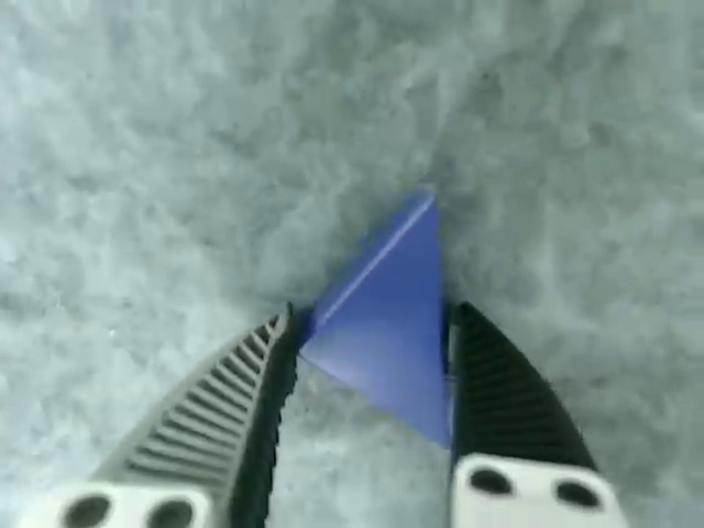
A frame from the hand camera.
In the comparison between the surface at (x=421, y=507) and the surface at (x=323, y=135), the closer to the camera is the surface at (x=323, y=135).
